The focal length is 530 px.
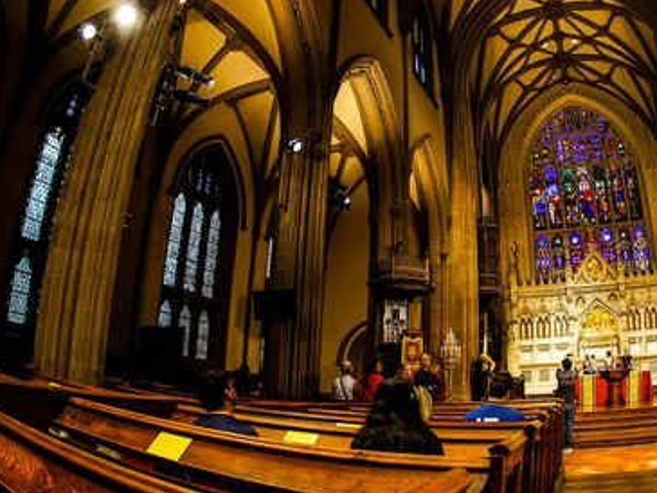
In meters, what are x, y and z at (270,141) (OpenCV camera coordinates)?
(-2.00, -3.73, 18.69)

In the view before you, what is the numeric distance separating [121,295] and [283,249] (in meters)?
6.53

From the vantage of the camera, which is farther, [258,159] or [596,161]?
[596,161]

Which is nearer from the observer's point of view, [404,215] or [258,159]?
[404,215]

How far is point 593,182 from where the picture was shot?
80.2 ft

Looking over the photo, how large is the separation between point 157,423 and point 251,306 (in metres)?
15.6

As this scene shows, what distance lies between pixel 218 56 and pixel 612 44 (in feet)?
55.1

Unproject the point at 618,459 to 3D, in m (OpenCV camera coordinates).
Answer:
(3.70, 2.72, 6.53)

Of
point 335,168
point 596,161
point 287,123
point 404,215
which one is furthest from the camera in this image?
point 596,161

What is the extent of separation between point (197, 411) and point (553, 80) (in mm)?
25548

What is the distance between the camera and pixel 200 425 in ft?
9.07

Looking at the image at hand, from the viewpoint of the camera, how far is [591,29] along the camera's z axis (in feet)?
69.6

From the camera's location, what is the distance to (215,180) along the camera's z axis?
18.1 metres

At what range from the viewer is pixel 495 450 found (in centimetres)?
171

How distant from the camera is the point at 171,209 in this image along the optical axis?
16.0 metres

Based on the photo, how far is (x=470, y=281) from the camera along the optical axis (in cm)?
1611

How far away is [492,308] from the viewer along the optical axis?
72.3ft

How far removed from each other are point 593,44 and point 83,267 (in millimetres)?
22564

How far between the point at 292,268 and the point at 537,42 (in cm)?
1806

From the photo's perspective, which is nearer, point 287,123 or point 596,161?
point 287,123

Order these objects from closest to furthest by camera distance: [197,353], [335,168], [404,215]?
1. [404,215]
2. [197,353]
3. [335,168]

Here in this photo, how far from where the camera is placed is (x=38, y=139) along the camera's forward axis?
12895 millimetres

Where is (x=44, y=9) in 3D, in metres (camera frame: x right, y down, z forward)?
(-6.35, -5.32, 12.15)
